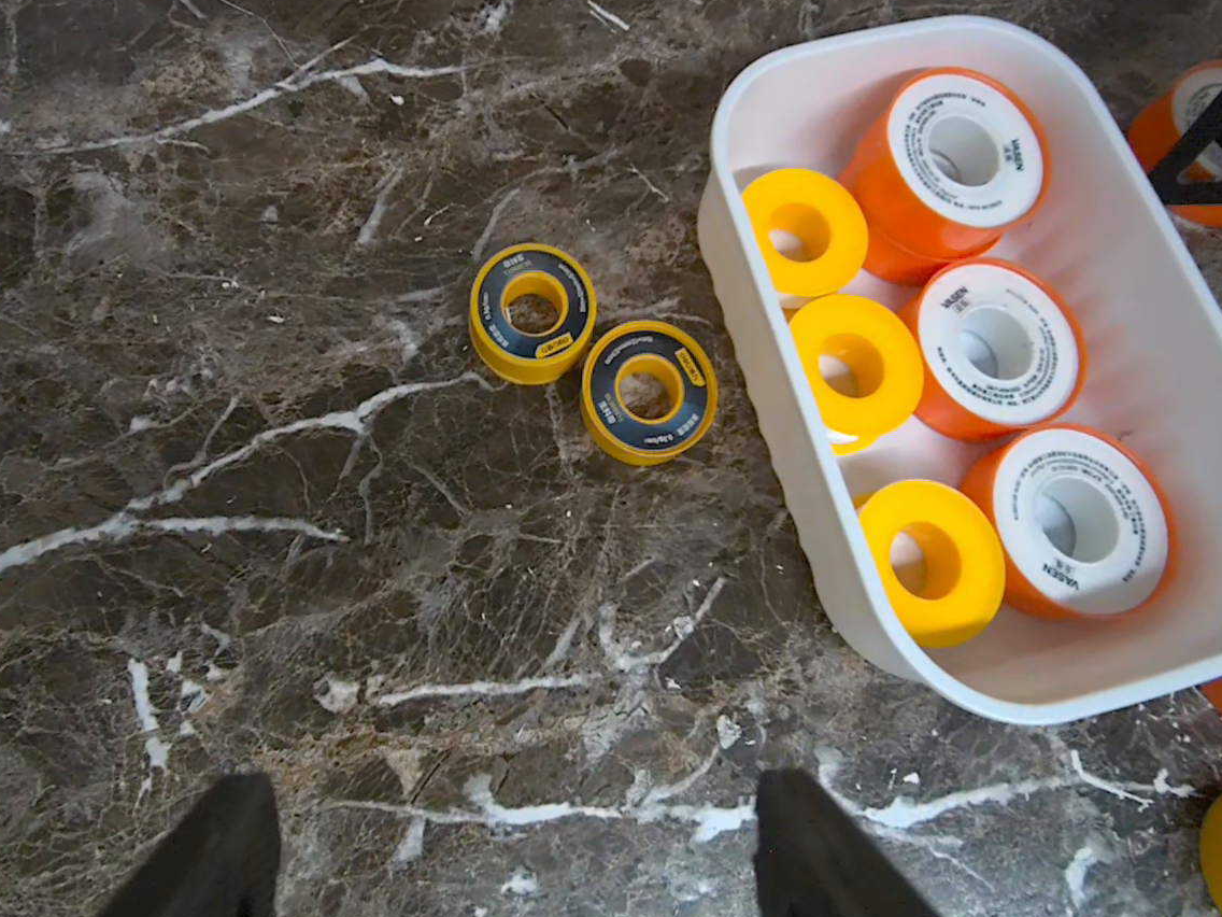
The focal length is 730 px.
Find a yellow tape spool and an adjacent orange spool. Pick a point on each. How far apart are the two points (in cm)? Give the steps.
Yellow tape spool: at (529, 354), depth: about 30.3 cm
Adjacent orange spool: at (945, 174), depth: about 29.7 cm
Difference in the image plane: about 18.3 cm
Depth difference = 30.3 - 29.7 = 0.6 cm
Total distance = sqrt(difference in the image plane^2 + depth difference^2) = sqrt(18.3^2 + 0.6^2) = 18.3 cm
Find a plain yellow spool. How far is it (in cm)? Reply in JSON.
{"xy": [923, 511], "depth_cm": 27.8}
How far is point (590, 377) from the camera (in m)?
0.302
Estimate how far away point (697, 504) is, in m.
0.305
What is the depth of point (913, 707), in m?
0.284
